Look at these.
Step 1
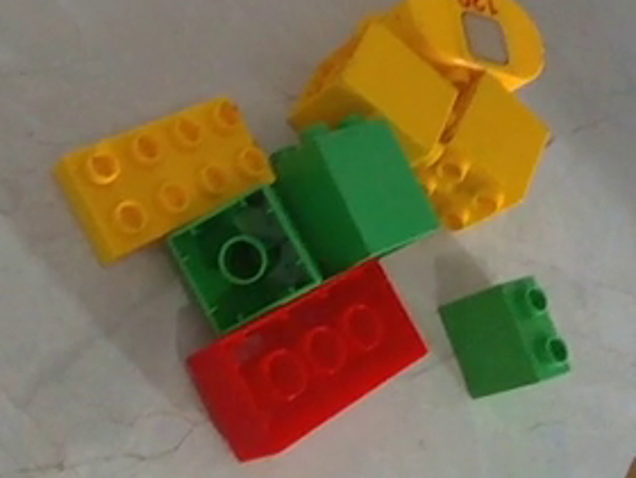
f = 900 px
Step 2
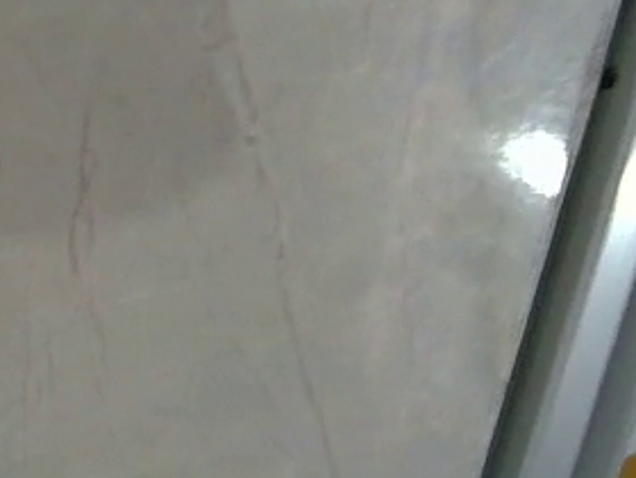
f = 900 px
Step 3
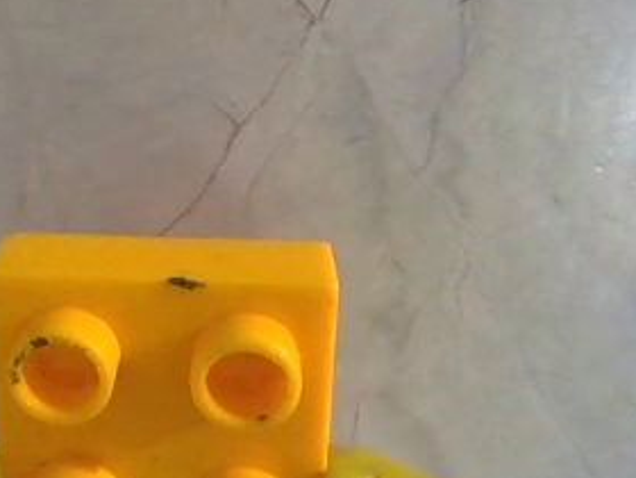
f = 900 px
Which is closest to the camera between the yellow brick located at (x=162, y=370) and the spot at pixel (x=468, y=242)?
Closer: the yellow brick located at (x=162, y=370)
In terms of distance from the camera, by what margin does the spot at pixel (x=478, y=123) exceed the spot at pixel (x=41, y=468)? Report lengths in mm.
Approximately 25 mm.
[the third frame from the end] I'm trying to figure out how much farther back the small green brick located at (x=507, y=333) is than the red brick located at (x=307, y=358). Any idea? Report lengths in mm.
Depth difference is 49 mm.
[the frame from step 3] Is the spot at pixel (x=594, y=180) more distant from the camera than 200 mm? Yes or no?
No
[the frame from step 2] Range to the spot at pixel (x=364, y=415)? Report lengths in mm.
Roughly 195 mm.
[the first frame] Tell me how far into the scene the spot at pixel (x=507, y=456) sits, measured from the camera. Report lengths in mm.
The depth is 308 mm.
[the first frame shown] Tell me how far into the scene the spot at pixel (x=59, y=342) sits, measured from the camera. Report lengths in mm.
I'd estimate 228 mm.
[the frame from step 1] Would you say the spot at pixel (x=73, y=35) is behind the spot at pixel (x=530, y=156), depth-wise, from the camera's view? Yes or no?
No
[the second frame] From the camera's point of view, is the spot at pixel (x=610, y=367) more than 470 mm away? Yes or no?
No
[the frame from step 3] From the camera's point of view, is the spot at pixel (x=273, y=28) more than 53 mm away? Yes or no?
Yes
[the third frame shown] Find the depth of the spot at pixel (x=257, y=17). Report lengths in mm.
The spot at pixel (x=257, y=17) sits about 98 mm away.
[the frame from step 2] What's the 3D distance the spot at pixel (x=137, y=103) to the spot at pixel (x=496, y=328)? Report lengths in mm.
They're about 87 mm apart.
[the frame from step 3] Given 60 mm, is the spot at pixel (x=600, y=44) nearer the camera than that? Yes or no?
No
